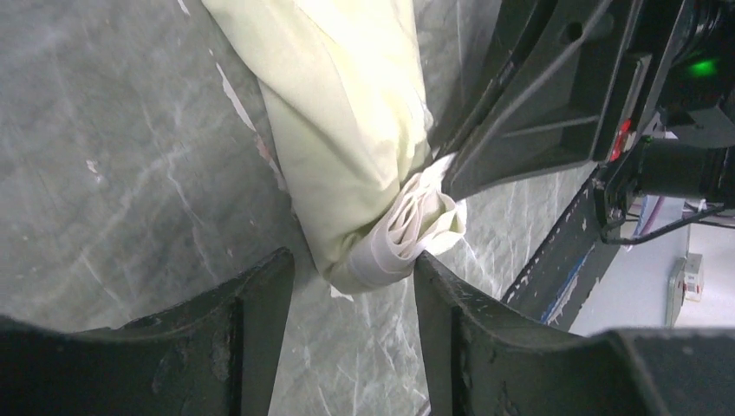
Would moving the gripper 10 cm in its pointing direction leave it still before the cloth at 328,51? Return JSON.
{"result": false}

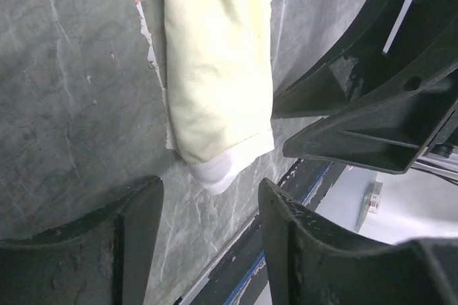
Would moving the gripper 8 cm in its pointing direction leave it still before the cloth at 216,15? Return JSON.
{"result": false}

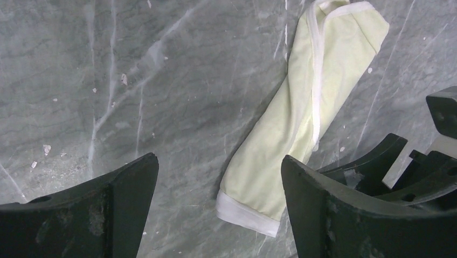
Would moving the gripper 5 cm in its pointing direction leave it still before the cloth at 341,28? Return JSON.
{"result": true}

